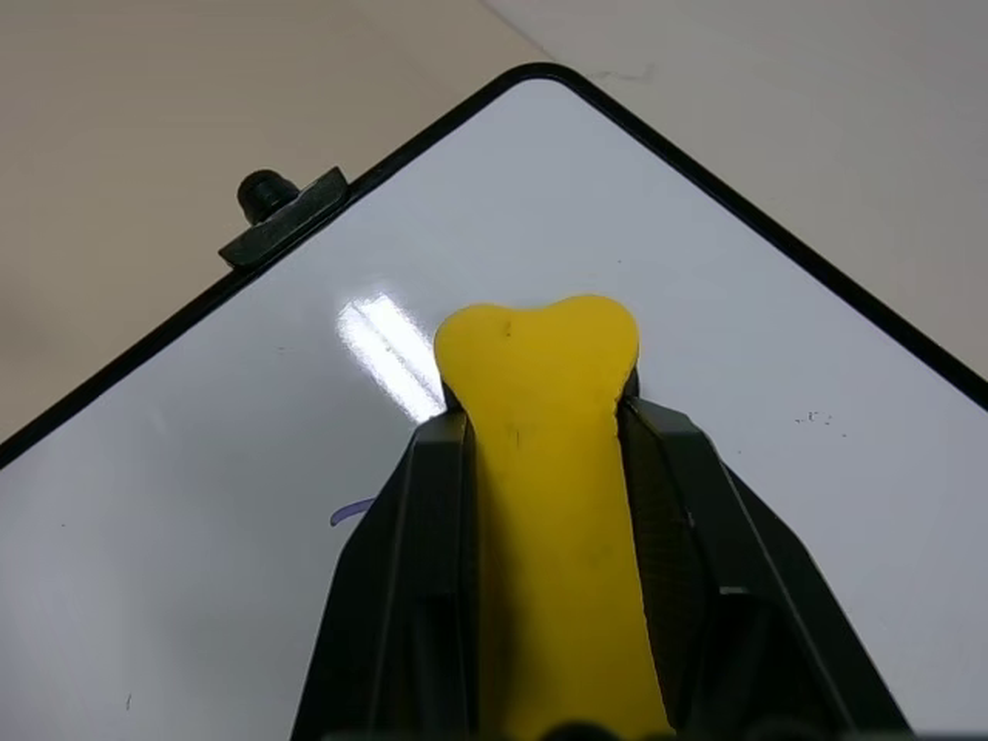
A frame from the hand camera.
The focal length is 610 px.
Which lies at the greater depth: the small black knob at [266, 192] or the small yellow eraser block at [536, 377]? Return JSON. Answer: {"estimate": "small black knob"}
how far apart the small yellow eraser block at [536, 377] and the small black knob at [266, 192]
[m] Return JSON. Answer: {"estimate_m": 0.076}
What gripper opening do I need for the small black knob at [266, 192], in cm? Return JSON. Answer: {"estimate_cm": 1.2}
